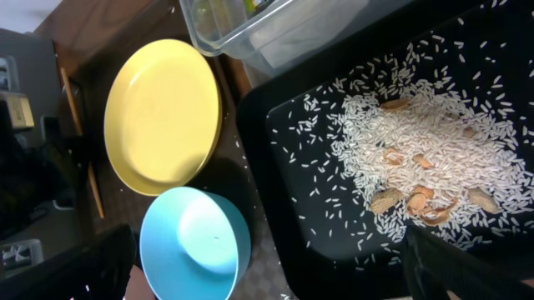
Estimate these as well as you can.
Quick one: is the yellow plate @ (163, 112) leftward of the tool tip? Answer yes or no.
Yes.
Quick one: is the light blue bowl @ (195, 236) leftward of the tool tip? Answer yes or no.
Yes.
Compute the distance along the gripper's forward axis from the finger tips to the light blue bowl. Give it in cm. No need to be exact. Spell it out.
Sixteen centimetres.
